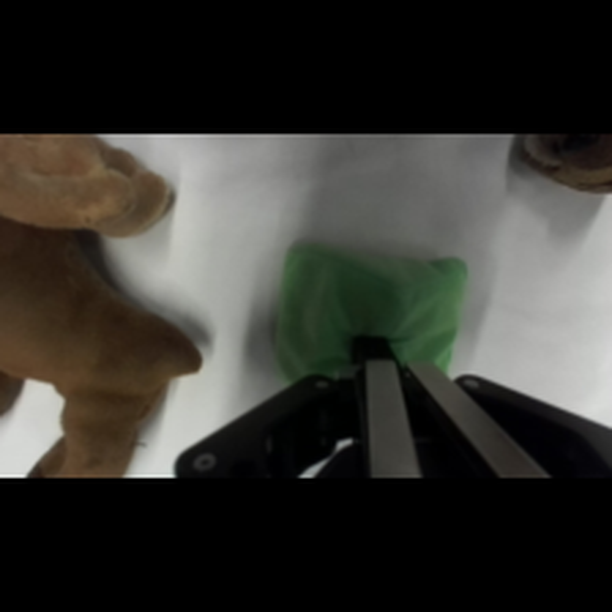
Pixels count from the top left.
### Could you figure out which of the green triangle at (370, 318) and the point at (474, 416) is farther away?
The green triangle at (370, 318).

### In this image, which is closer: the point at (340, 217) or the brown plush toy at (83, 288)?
The brown plush toy at (83, 288).

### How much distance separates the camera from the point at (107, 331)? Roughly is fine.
Approx. 14 centimeters.

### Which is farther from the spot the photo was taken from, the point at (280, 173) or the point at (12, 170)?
The point at (280, 173).

